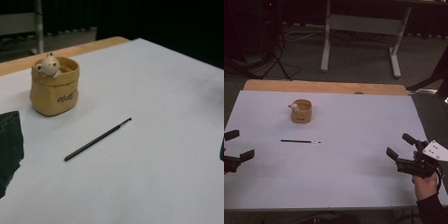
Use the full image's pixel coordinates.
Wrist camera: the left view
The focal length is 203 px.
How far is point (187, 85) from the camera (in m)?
0.51
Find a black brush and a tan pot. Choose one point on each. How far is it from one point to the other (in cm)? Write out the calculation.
Black brush: pixel (98, 139), depth ≈ 31.5 cm
Tan pot: pixel (55, 89), depth ≈ 31.9 cm
Offset in the image plane ≈ 10.4 cm
Depth offset = 31.9 − 31.5 = 0.4 cm
Distance = √(offset in the image plane² + depth offset²) = √(10.4² + 0.4²) = 10.4 cm
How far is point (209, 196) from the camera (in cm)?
26.5
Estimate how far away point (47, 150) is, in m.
0.29
